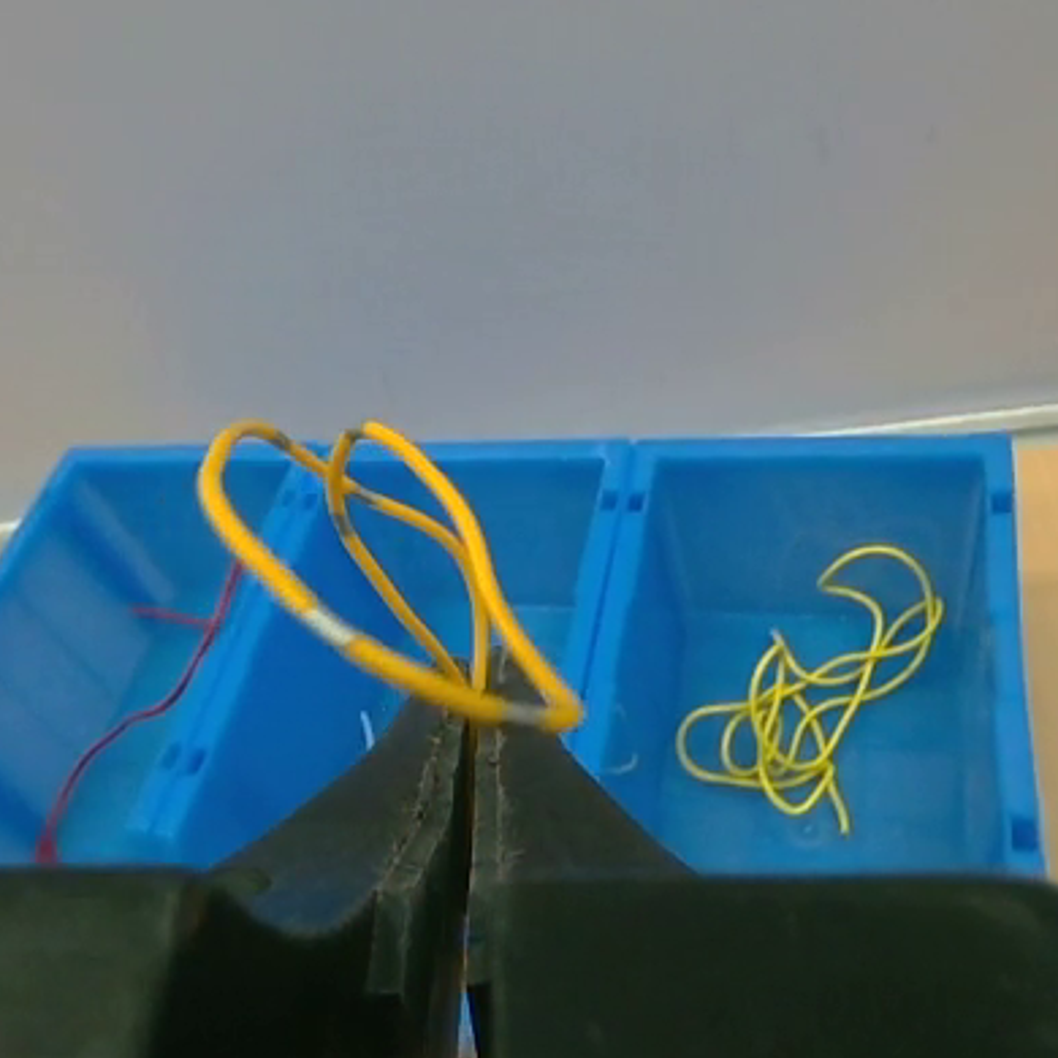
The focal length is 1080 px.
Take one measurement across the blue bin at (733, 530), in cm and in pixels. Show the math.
Physical size: about 14.6 cm
Edges: (598, 655), (1021, 655)
Size in the image = 1021 - 598 = 423 px
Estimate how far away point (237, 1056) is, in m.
0.04
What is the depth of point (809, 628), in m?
0.51
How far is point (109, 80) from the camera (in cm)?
48.4
